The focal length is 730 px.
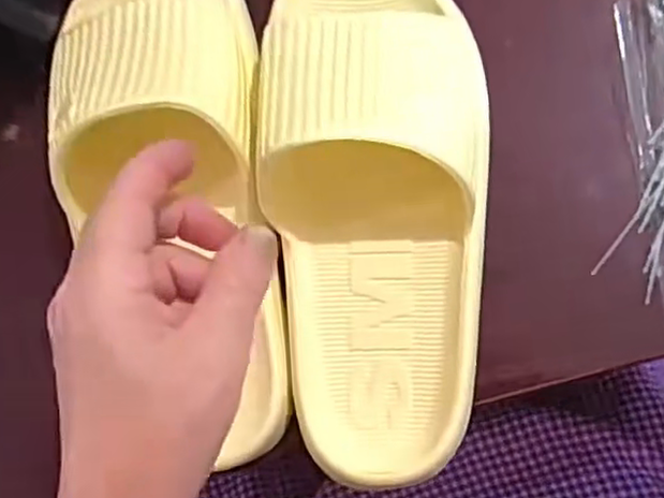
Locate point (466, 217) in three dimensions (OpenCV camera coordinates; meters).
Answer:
(0.060, -0.014, 0.325)

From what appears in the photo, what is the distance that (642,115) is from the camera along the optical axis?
0.349m

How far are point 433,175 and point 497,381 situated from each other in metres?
0.110

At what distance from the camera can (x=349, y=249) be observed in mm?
345

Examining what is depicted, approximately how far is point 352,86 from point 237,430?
15.6 centimetres

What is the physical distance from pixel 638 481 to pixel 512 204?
23.7 cm

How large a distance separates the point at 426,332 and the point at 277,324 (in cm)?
6.9

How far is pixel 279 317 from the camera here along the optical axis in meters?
0.344

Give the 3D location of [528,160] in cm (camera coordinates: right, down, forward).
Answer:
(10.1, -4.5, 37.4)

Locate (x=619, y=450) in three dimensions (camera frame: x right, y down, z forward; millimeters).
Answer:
(201, 141, 485)

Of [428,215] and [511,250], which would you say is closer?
[428,215]

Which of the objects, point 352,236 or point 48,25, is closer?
point 352,236

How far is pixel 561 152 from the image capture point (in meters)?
0.366

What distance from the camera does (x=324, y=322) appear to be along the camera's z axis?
33.9 cm

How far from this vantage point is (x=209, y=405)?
9.69 inches

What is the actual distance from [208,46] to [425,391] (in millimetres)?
183

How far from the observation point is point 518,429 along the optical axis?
507 mm

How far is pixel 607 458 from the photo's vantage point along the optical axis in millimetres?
484

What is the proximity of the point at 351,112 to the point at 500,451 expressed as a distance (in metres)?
0.304

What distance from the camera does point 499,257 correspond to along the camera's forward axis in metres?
0.368

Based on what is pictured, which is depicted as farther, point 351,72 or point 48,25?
point 48,25
